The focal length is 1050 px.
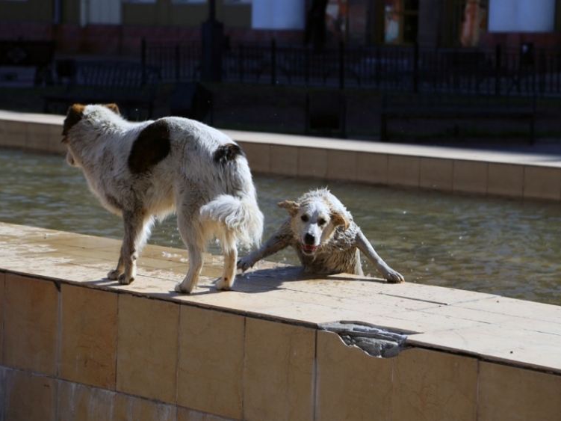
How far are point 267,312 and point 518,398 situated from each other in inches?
47.7

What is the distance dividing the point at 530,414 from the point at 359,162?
740 cm

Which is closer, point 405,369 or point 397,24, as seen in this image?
point 405,369

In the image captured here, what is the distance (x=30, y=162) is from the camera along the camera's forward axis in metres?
12.4

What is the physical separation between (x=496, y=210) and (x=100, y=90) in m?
10.6

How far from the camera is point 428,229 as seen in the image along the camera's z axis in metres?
8.89

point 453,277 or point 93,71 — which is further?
point 93,71

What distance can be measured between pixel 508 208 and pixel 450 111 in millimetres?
5994

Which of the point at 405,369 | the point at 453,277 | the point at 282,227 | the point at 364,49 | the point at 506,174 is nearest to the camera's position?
the point at 405,369

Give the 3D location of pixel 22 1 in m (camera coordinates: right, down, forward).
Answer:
(-9.31, -7.54, 37.95)

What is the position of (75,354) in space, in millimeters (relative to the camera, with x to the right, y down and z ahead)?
(-972, 678, 4983)

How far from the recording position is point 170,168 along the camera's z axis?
5.02 metres

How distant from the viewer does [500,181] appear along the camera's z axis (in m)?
10.3

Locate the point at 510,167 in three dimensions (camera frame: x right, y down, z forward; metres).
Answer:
(2.23, -0.42, 10.26)

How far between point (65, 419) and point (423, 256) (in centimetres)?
357

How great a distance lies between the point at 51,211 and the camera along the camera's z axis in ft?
31.0

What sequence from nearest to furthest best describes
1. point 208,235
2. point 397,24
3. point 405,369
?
point 405,369, point 208,235, point 397,24

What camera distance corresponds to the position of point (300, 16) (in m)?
31.2

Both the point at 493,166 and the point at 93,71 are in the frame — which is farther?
the point at 93,71

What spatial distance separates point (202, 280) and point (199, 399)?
96 centimetres

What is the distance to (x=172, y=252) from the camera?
6.39 meters

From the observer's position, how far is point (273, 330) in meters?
4.41

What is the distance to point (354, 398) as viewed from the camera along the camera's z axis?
417cm
